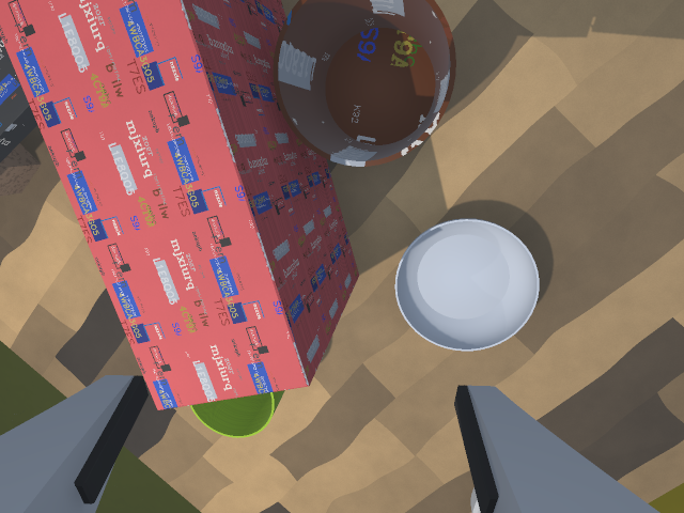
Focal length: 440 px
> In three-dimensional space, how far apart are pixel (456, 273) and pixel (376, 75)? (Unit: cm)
Approximately 16 cm.
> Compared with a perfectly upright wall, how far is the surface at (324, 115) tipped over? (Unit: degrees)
Approximately 6 deg.
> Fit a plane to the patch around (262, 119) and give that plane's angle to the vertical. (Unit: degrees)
Approximately 0 deg.
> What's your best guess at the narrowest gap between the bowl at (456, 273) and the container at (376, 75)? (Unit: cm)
Approximately 6 cm.
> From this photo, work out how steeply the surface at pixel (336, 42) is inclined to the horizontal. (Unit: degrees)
Approximately 84 deg.
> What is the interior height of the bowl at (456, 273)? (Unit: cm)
Approximately 2 cm.
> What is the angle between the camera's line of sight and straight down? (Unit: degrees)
Approximately 19 deg.
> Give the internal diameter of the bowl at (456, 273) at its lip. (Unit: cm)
Approximately 10 cm.
